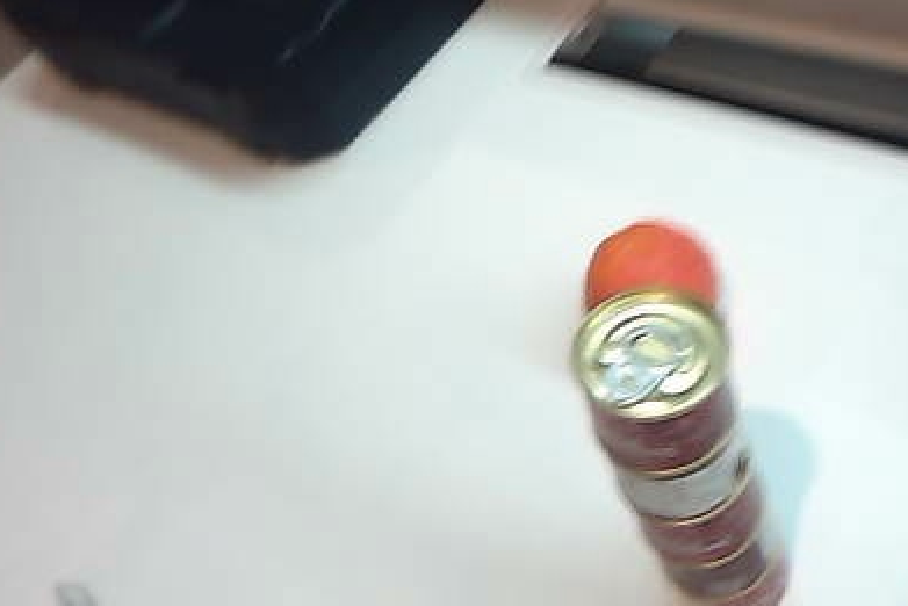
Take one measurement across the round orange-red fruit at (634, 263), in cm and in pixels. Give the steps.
Real span ≈ 6.2 cm
Edges: (590, 265), (710, 262)
Apparent span = √((710 − 590)² + (265 − 262)²) = 120 px
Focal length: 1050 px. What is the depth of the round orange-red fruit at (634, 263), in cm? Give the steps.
Depth = focal length × real span / apparent span = 1050 × 6.2 / 120 = 54.2 cm
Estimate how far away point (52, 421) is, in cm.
66.5
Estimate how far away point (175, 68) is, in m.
0.738
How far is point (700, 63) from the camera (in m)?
0.722
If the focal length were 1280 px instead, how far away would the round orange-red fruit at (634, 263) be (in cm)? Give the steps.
Depth = focal length × real span / apparent span = 1280 × 6.2 / 120 = 66.1 cm
